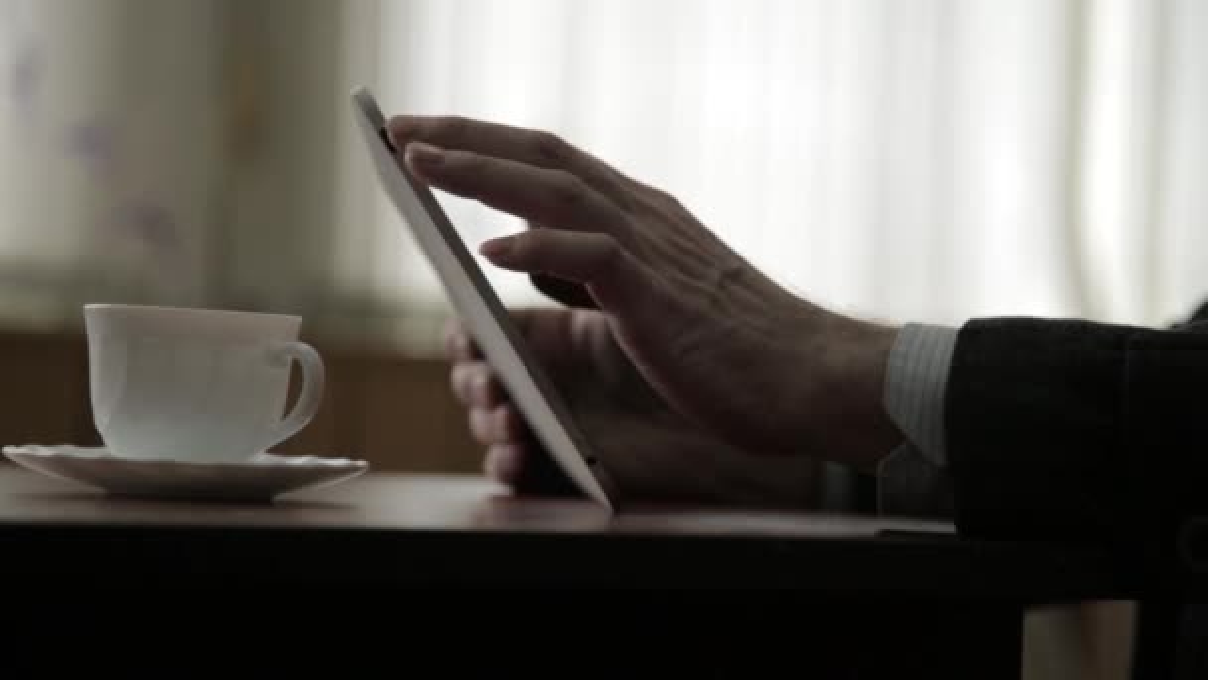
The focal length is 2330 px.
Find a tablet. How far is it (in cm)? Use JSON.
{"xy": [483, 311], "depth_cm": 93.2}
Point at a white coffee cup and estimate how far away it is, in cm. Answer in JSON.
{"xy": [197, 382], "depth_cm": 92.4}
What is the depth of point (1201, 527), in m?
0.844
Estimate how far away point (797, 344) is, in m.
0.987
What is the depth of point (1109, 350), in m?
0.877
